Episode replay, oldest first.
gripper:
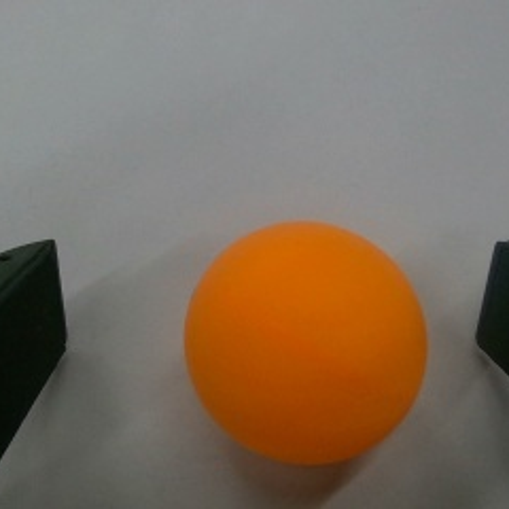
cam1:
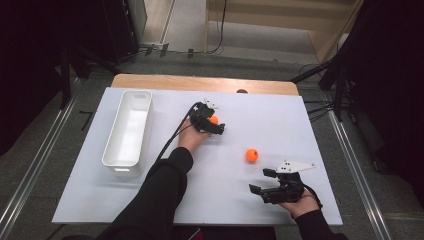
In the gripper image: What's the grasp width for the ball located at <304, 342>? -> 3.9 cm
